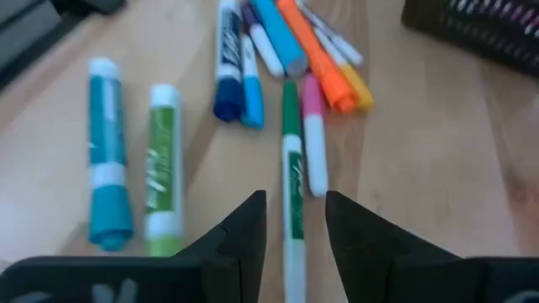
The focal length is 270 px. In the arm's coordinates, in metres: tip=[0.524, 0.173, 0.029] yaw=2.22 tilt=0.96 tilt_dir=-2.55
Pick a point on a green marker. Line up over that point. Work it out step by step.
Green marker: at (293, 202)
Spot straight below the gripper: (288, 222)
Error right in the picture ≈ 0.004 m
Error up in the picture ≈ 0.010 m
Picture right, in the arm's axes = (cos(yaw), sin(yaw)) = (cos(2.22), sin(2.22)) = (-0.605, 0.797)
Picture up, in the arm's axes = (-sin(yaw), cos(yaw)) = (-0.797, -0.605)
Move = error right * picture right + error up * picture up = 0.004 * (-0.605, 0.797) + 0.010 * (-0.797, -0.605) = (-0.010, -0.003) m
Goal = tip + move = (0.524, 0.173) + (-0.010, -0.003) = (0.514, 0.170) m
Distance to move = sqrt((-0.010)^2 + (-0.003)^2) = 0.010 m
Lined up to begin with (within 0.02 m)? 0.010 < 0.02, so yes
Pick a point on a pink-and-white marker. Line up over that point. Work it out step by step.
Pink-and-white marker: at (313, 144)
Spot straight below the gripper: (288, 222)
Error right in the picture ≈ 0.016 m
Error up in the picture ≈ 0.047 m
Picture right, in the arm's axes = (cos(yaw), sin(yaw)) = (cos(2.22), sin(2.22)) = (-0.605, 0.797)
Picture up, in the arm's axes = (-sin(yaw), cos(yaw)) = (-0.797, -0.605)
Move = error right * picture right + error up * picture up = 0.016 * (-0.605, 0.797) + 0.047 * (-0.797, -0.605) = (-0.047, -0.016) m
Goal = tip + move = (0.524, 0.173) + (-0.047, -0.016) = (0.477, 0.157) m
Distance to move = sqrt((-0.047)^2 + (-0.016)^2) = 0.050 m
Lined up to begin with (within 0.02 m)? 0.050 >= 0.02, so no
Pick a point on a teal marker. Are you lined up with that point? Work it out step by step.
Teal marker: at (107, 168)
Spot straight below the gripper: (288, 222)
Error right in the picture ≈ -0.089 m
Error up in the picture ≈ 0.021 m
Picture right, in the arm's axes = (cos(yaw), sin(yaw)) = (cos(2.22), sin(2.22)) = (-0.605, 0.797)
Picture up, in the arm's axes = (-sin(yaw), cos(yaw)) = (-0.797, -0.605)
Move = error right * picture right + error up * picture up = -0.089 * (-0.605, 0.797) + 0.021 * (-0.797, -0.605) = (0.037, -0.084) m
Goal = tip + move = (0.524, 0.173) + (0.037, -0.084) = (0.561, 0.089) m
Distance to move = sqrt(0.037^2 + (-0.084)^2) = 0.092 m
Lined up (within 0.02 m)? 0.092 >= 0.02, so no
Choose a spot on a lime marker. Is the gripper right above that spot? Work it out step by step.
Lime marker: at (162, 168)
Spot straight below the gripper: (288, 222)
Error right in the picture ≈ -0.062 m
Error up in the picture ≈ 0.022 m
Picture right, in the arm's axes = (cos(yaw), sin(yaw)) = (cos(2.22), sin(2.22)) = (-0.605, 0.797)
Picture up, in the arm's axes = (-sin(yaw), cos(yaw)) = (-0.797, -0.605)
Move = error right * picture right + error up * picture up = -0.062 * (-0.605, 0.797) + 0.022 * (-0.797, -0.605) = (0.020, -0.063) m
Goal = tip + move = (0.524, 0.173) + (0.020, -0.063) = (0.544, 0.110) m
Distance to move = sqrt(0.020^2 + (-0.063)^2) = 0.066 m
Lined up (within 0.02 m)? 0.066 >= 0.02, so no
